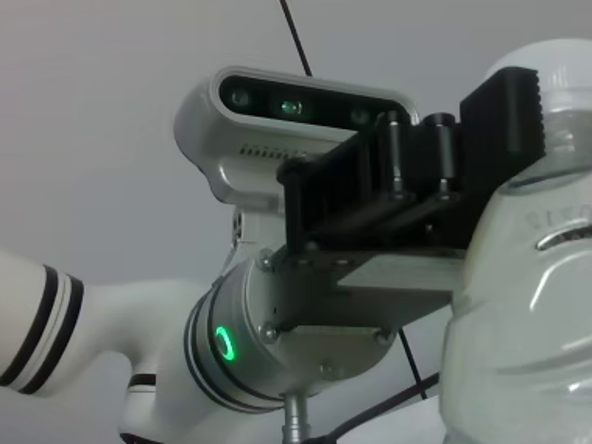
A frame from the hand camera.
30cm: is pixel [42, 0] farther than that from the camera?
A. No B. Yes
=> B. Yes
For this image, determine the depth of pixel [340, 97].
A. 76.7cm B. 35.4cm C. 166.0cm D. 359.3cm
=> B. 35.4cm
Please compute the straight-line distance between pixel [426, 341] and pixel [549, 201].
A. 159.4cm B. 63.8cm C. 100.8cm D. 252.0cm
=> B. 63.8cm
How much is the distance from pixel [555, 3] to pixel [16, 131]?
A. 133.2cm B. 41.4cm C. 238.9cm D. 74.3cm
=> B. 41.4cm
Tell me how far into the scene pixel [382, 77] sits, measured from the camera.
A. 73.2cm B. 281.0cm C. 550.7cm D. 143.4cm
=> A. 73.2cm
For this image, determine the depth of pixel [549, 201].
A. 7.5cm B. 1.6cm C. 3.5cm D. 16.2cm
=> D. 16.2cm
